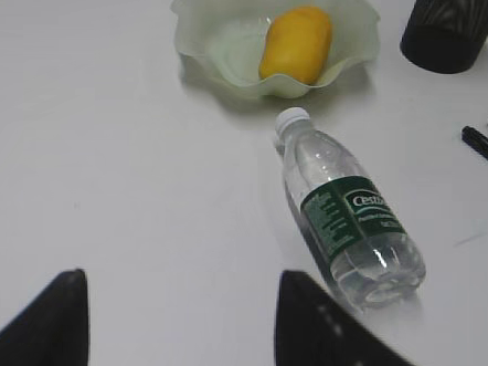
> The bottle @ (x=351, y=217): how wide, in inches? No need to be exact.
3 in
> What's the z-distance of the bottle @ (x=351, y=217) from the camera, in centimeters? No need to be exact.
38 cm
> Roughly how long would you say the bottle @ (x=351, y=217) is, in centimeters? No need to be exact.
17 cm
